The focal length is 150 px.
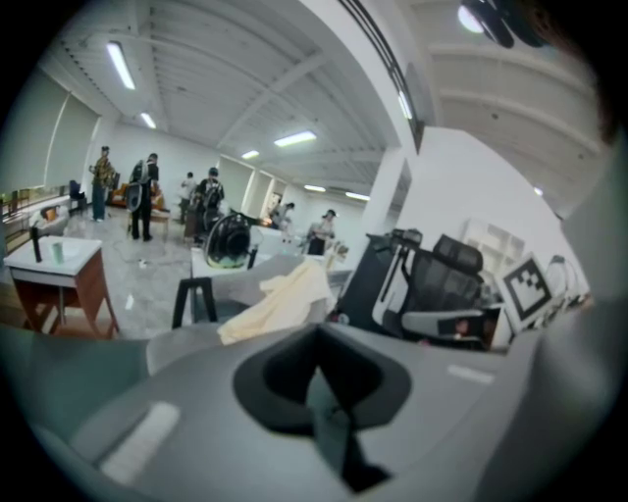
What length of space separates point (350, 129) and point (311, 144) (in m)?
1.29

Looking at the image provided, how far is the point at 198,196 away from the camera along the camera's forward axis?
86.88 inches

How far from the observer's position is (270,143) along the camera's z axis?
342.9 centimetres

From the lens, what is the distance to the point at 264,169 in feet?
15.73

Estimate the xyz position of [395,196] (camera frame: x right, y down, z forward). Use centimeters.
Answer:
(229.4, -155.6, 373.3)

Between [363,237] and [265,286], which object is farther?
[363,237]

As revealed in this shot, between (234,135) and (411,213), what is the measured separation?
481.7 centimetres

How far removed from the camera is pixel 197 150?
11.105 feet

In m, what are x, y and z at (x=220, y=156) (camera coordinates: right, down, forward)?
(-3.175, -3.193, 3.935)

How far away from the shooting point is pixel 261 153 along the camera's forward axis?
426.5 cm

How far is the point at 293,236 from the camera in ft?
13.25

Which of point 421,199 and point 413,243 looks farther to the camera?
point 421,199

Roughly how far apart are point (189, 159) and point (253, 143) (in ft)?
7.09

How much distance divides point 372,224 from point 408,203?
3.960 ft

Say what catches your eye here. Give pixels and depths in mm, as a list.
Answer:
- garment (279,300): 496 mm

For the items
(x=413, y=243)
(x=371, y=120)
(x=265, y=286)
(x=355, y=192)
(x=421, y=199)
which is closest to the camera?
(x=265, y=286)

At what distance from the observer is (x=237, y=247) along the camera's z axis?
0.88 m

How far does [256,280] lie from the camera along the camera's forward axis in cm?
55.3
